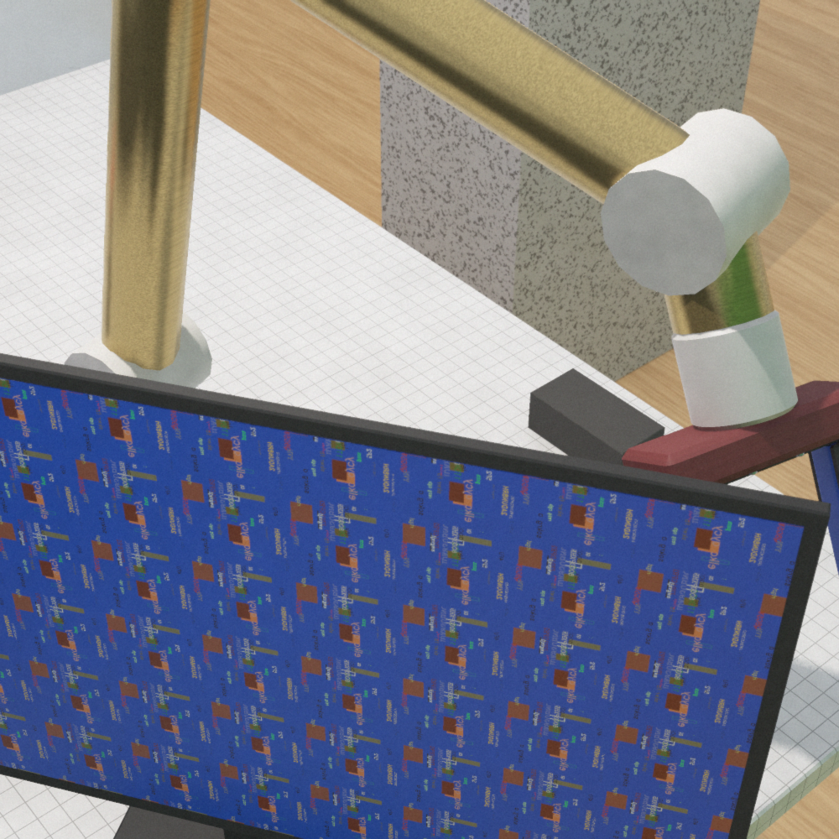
Quick one: the surface at (277, 693) nearer the lens than the block @ (588, 419)? Answer yes or no.
Answer:
Yes.
If you measured straight from the block @ (588, 419) to the surface at (825, 187) with a ruler, what would you get (cm)?
Answer:
My estimate is 215.4cm.
What's the as-the-crow-flies distance from the surface at (627, 545) to the surface at (610, 373) (cm)?
Answer:
Around 200.3cm.
Give me the depth of the surface at (825, 187). (Unit: cm)
Answer:
Roughly 316.3cm.
